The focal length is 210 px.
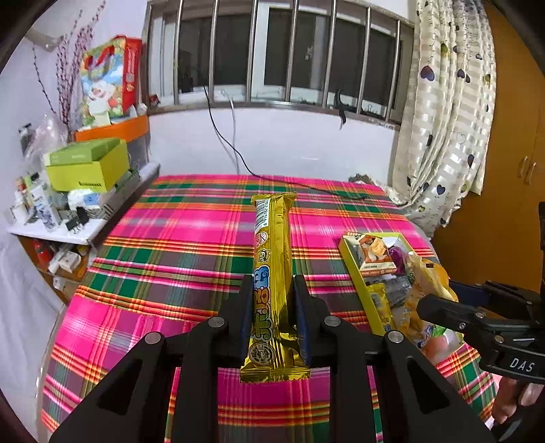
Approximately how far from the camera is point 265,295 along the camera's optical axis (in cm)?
10.4

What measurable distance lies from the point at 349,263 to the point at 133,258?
40.0 centimetres

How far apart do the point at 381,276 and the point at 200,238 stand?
342 millimetres

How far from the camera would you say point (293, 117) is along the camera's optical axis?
68.5 cm

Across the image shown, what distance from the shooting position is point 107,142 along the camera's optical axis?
1.326 feet

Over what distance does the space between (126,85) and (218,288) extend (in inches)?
28.50

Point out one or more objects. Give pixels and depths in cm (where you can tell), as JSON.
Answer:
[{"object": "long gold snack bar", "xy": [273, 259], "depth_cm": 11.6}, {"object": "tray", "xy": [351, 259], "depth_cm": 33.6}, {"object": "plaid tablecloth", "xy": [191, 239], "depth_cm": 39.2}, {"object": "cluttered white shelf", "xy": [60, 231]}]

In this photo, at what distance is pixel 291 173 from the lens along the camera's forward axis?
0.818 metres

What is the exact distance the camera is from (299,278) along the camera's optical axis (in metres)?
0.112

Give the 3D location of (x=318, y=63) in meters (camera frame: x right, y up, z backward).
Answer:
(0.191, 0.657, -0.628)

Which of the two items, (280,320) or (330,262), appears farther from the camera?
(330,262)

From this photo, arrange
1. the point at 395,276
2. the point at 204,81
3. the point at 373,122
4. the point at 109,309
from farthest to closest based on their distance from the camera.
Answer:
the point at 373,122
the point at 204,81
the point at 395,276
the point at 109,309

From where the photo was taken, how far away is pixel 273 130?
0.713 m

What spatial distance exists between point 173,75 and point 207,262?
2.516ft

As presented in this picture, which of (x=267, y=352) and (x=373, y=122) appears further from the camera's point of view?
(x=373, y=122)

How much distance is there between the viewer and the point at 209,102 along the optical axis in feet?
2.108

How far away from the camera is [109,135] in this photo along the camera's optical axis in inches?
18.44

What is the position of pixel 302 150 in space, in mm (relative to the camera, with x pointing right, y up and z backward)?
(121, 300, -762)
